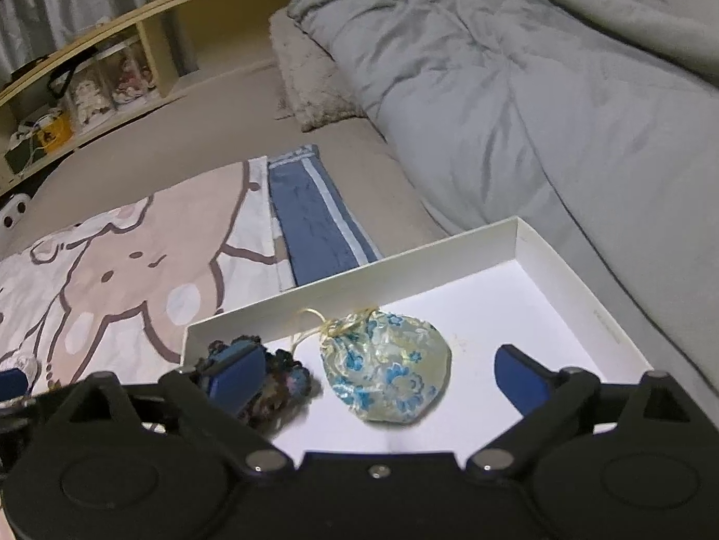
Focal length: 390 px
1. Any idea how wide the shiny pale pouch at column 390, row 376 is? Reply in plain English.
Somewhere near 92 mm.
2. When you look at this photo, can you tell me which of the two, the quilt at column 557, row 75 or the shallow white box at column 557, row 257, is positioned farther away from the camera that took it? Reply in plain English.
The quilt.
